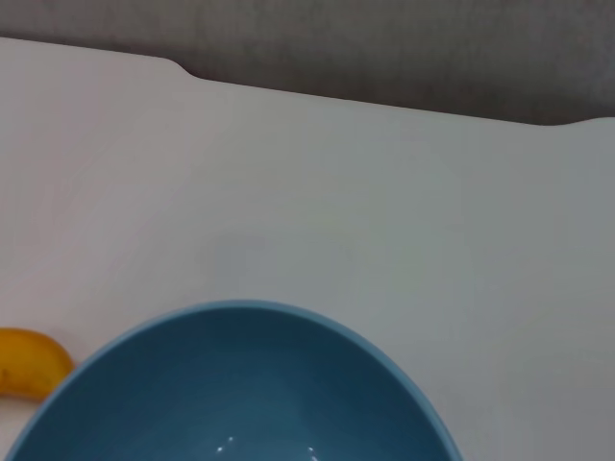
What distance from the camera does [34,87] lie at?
0.576 meters

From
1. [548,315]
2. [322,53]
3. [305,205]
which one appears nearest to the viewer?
[548,315]

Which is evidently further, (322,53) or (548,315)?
(322,53)

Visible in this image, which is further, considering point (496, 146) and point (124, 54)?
point (124, 54)

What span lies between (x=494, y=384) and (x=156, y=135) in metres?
0.341

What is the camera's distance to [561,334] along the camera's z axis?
0.330 metres

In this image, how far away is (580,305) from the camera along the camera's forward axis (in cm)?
34.2

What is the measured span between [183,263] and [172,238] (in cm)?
2.7

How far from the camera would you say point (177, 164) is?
0.471 m

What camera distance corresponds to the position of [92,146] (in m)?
0.499

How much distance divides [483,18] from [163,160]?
0.898ft

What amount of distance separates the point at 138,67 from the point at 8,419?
1.226 feet

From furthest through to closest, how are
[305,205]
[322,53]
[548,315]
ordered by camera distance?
[322,53], [305,205], [548,315]

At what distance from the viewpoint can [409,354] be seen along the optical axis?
33.0 centimetres

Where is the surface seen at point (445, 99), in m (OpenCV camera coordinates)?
(0.115, -0.116, 0.511)

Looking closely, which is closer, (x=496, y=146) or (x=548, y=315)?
(x=548, y=315)

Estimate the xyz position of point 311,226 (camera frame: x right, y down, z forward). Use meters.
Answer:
(-0.002, -0.004, 0.409)

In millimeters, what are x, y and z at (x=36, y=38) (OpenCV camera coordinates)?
(-308, -214, 652)

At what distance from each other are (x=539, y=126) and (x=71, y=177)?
1.231 feet

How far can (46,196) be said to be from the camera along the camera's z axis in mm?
458

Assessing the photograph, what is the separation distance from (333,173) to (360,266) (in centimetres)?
9.7

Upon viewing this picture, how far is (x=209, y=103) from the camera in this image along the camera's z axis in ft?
1.735

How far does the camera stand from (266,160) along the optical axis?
464 millimetres
